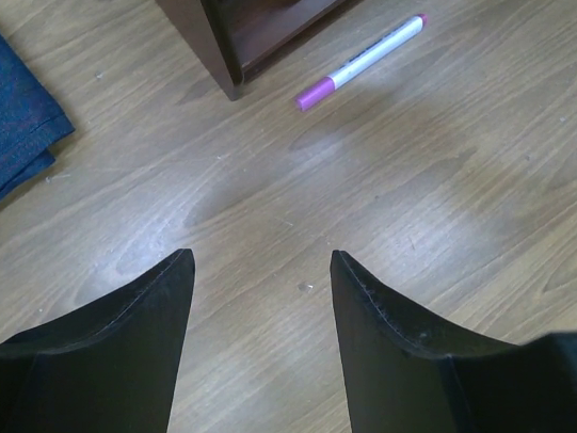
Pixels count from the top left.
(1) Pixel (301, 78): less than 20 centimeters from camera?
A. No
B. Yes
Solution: A
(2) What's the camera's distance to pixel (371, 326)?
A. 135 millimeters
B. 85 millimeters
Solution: B
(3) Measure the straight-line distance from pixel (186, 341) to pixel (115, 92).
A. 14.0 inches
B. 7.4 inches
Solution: B
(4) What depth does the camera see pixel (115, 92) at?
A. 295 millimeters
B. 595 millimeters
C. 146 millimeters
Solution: A
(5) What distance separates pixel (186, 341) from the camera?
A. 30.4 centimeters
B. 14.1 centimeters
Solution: A
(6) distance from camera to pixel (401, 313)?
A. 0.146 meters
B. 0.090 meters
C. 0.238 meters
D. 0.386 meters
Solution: B
